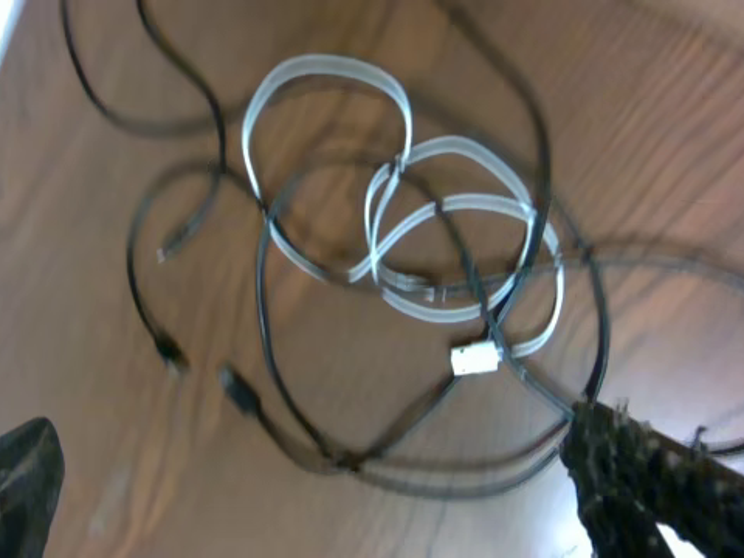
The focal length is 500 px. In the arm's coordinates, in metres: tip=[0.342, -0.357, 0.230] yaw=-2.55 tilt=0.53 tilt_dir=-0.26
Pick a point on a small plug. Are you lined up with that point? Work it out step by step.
Small plug: pixel (241, 394)
Going straight down, the gripper lands at: (440, 319)
Gap right in the picture ~ -0.143 m
Gap up in the picture ~ -0.063 m
Picture right, in the arm's axes = (cos(yaw), sin(yaw)) = (cos(-2.55), sin(-2.55)) = (-0.830, -0.558)
Picture up, in the arm's axes = (-sin(yaw), cos(yaw)) = (0.558, -0.830)
Move = gap right * picture right + gap up * picture up = -0.143 * (-0.830, -0.558) + (-0.063) * (0.558, -0.830) = (0.084, 0.132) m
Target = tip + move = (0.342, -0.357) + (0.084, 0.132) = (0.426, -0.225) m
Distance to move = sqrt(0.084**2 + 0.132**2) = 0.156 m
Lined up (within 0.02 m)? 0.156 >= 0.02, so no
